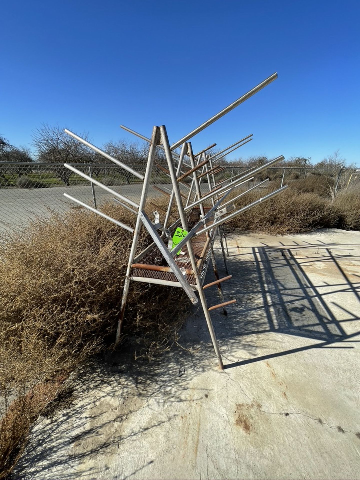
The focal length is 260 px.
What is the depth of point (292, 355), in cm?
222.6
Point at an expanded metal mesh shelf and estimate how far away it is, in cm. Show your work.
Position in the image: (180, 260)
Endpoints: (132, 276), (214, 240)
Apparent size = √((214 − 132)² + (276 − 240)²) = 90 px
Real size ≈ 81.8 cm
Distance from the camera = focal length × real size / apparent size = 260 × 81.8 / 90 = 236.3 cm
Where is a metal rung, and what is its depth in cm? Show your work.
Position in the image: (100, 213)
Endpoints: (63, 194), (133, 231)
Apparent size = √((133 − 63)² + (231 − 194)²) = 79 px
Real size ≈ 61.7 cm
Distance from the camera = focal length × real size / apparent size = 260 × 61.7 / 79 = 203.1 cm
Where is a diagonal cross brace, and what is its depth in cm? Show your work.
Position in the image: (167, 256)
Endpoints: (140, 211), (196, 302)
Apparent size = √((196 − 140)² + (302 − 211)²) = 107 px
Real size ≈ 68.0 cm
Distance from the camera = focal length × real size / apparent size = 260 × 68.0 / 107 = 165.2 cm
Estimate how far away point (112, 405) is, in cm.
180.3
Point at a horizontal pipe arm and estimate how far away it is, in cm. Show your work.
Position in the image: (225, 110)
Endpoints: (170, 149), (277, 74)
Apparent size = √((277 − 170)² + (149 − 74)²) = 131 px
Real size ≈ 70.2 cm
Distance from the camera = focal length × real size / apparent size = 260 × 70.2 / 131 = 139.3 cm
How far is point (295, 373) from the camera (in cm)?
204.8
